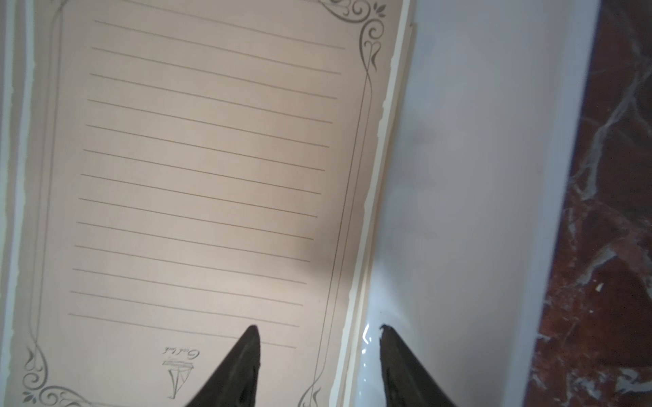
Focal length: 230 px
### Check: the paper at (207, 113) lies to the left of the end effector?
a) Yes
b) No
a

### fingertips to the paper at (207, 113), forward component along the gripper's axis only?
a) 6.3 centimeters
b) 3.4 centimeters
a

